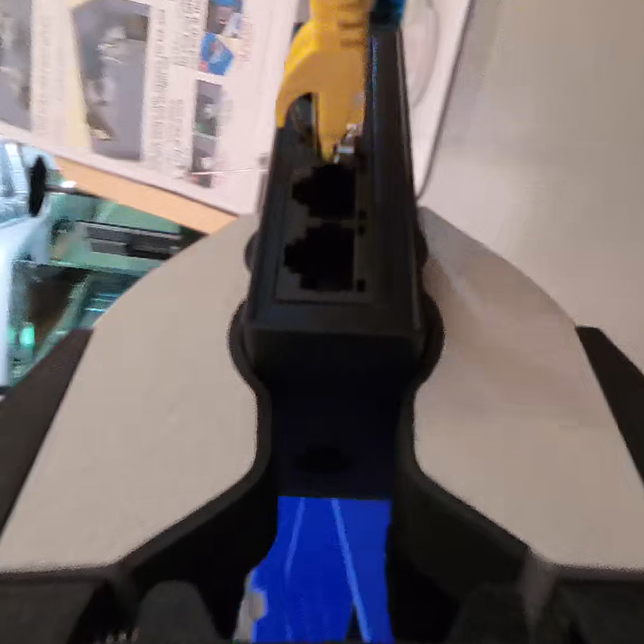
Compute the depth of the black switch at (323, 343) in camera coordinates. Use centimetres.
About 8.0 cm.

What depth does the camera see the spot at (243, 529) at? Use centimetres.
About 7.4 cm.

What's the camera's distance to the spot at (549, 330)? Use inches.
About 3.6 in.

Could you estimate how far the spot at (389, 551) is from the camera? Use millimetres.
About 253 mm.

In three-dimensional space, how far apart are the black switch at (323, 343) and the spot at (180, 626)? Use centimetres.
About 3.5 cm.

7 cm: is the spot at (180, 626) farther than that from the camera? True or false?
False.

